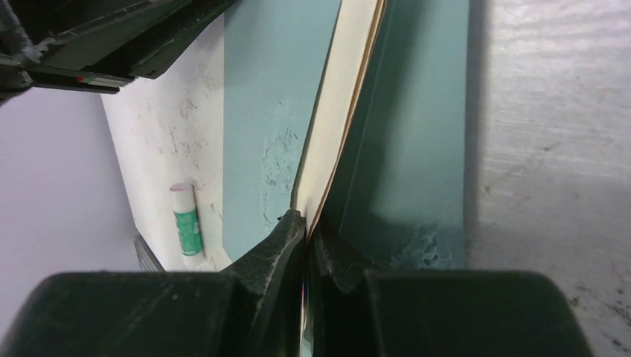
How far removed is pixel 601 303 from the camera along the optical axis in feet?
0.24

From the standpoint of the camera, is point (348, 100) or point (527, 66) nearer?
point (527, 66)

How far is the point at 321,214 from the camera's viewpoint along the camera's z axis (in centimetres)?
14.3

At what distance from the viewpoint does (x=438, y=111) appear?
0.09m

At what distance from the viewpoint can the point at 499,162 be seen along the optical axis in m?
0.08

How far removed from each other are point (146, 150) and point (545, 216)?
1.441 ft

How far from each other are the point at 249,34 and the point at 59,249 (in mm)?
728

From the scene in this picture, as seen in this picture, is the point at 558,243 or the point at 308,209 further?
the point at 308,209

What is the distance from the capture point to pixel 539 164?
7.7cm

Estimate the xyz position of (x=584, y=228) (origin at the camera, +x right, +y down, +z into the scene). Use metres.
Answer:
(0.062, 0.012, 0.073)

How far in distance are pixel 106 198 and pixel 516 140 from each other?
78.5 cm

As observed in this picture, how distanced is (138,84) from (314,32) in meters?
0.31

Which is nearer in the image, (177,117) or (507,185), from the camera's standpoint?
(507,185)

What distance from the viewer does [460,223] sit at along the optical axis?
96 mm

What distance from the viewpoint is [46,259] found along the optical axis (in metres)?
0.64

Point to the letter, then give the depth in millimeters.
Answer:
(344,112), 120 millimeters

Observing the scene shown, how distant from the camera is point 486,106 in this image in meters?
0.08

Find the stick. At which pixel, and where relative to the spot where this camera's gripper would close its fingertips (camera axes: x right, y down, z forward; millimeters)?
[186,227], offset (-116, 29, 153)

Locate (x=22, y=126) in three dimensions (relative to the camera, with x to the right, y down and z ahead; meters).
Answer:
(-0.523, -0.092, 0.574)
